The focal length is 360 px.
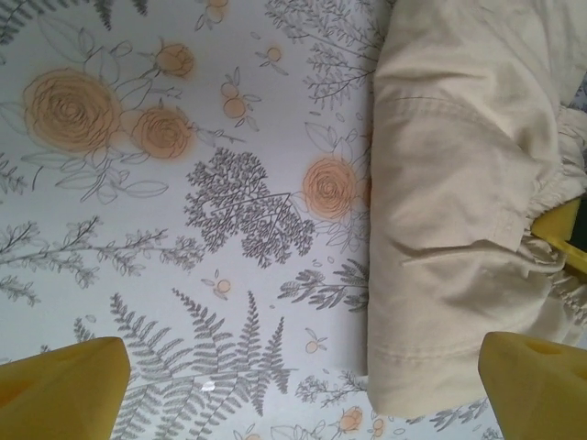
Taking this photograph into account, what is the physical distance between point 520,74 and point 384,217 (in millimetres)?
130

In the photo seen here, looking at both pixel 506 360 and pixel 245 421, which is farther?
pixel 245 421

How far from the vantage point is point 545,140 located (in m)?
0.24

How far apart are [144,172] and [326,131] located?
0.371 ft

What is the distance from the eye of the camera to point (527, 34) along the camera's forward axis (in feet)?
0.79

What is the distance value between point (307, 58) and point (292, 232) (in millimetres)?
110

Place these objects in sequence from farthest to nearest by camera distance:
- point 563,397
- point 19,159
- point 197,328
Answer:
point 197,328
point 19,159
point 563,397

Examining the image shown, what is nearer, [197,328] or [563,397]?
[563,397]

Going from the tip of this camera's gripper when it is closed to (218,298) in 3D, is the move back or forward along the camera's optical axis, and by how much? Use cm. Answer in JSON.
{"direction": "forward", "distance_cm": 11.1}

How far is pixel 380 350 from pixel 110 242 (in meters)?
0.17

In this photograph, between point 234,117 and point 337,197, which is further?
point 337,197

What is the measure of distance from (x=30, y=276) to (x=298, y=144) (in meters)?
0.16

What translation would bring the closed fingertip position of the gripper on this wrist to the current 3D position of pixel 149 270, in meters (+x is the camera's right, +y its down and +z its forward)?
(-0.079, -0.008, 0.094)

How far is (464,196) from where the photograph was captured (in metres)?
0.21

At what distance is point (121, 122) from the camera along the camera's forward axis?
179 mm

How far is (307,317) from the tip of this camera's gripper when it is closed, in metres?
0.14

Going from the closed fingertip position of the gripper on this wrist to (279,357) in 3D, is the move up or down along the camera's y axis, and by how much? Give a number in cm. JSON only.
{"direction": "down", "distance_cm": 5.1}

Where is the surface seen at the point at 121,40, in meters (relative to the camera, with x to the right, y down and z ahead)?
(-0.088, -0.090, 0.177)

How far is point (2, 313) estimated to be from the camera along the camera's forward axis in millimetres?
160

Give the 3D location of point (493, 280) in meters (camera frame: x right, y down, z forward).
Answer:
(0.129, 0.039, 0.232)

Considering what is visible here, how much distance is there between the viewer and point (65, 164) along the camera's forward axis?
0.17m

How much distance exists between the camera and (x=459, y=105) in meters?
0.22

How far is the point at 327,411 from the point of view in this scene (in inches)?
9.42

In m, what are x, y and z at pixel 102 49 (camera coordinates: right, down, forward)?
(-0.096, -0.084, 0.174)

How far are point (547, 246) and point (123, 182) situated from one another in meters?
0.30

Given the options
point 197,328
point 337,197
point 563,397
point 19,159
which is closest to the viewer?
point 563,397

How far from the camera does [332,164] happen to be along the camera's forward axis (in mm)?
234
